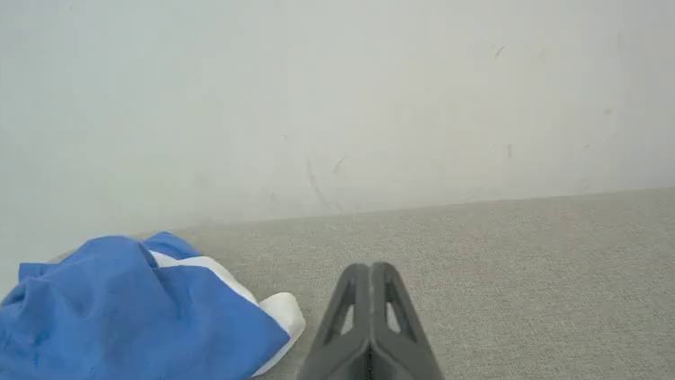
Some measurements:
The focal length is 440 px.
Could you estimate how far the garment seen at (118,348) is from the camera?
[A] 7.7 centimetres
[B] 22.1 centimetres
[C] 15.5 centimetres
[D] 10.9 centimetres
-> [B] 22.1 centimetres
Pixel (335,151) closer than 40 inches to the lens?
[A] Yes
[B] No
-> [A] Yes
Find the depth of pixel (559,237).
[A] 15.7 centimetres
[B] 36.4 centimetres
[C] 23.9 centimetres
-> [B] 36.4 centimetres
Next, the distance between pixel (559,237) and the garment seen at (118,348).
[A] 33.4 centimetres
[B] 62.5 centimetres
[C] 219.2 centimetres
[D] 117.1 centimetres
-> [A] 33.4 centimetres
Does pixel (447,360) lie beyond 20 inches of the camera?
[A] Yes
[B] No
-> [B] No
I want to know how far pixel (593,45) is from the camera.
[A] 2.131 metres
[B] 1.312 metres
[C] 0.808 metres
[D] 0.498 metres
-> [D] 0.498 metres
